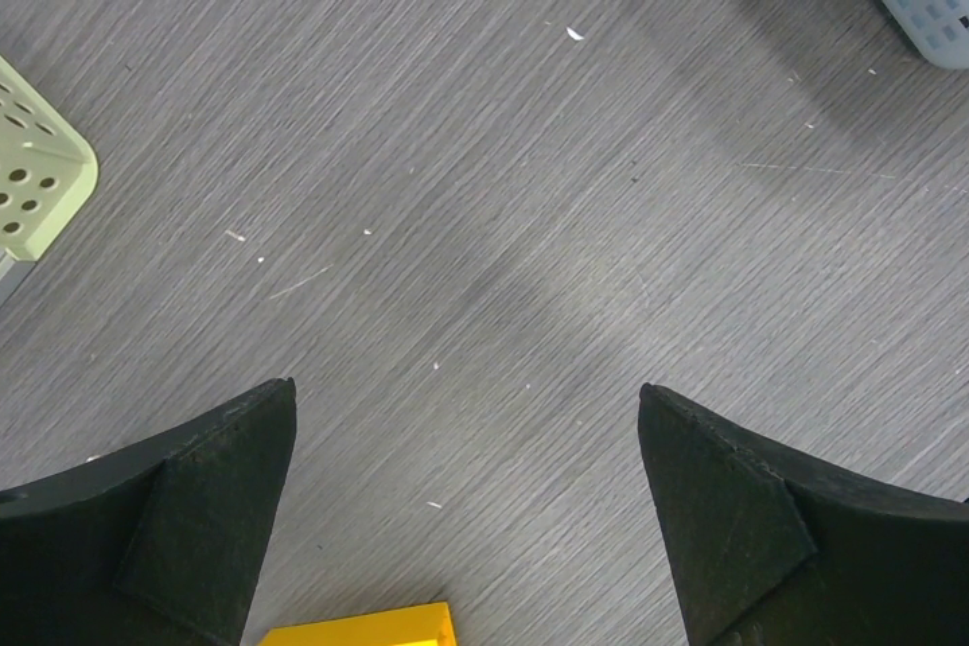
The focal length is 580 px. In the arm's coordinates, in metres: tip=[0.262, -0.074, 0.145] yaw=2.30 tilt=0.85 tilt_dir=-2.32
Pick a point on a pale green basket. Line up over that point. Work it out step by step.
Pale green basket: at (2, 167)
Going straight down, the gripper lands at: (498, 357)
Error right in the picture ≈ -0.216 m
Error up in the picture ≈ 0.086 m
Picture right, in the arm's axes = (cos(yaw), sin(yaw)) = (cos(2.30), sin(2.30)) = (-0.666, 0.746)
Picture up, in the arm's axes = (-sin(yaw), cos(yaw)) = (-0.746, -0.666)
Move = error right × picture right + error up × picture up = -0.216 × (-0.666, 0.746) + 0.086 × (-0.746, -0.666) = (0.080, -0.218) m
Goal = tip + move = (0.262, -0.074) + (0.080, -0.218) = (0.342, -0.292) m
Length of the move = √(0.080² + (-0.218)²) = 0.232 m
Already lined up (within 0.02 m)? 0.232 ≥ 0.02, so no
